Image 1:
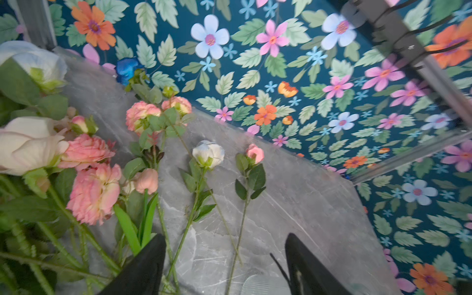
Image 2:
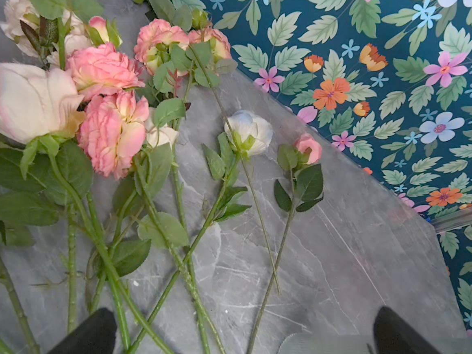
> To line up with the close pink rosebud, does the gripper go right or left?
Right
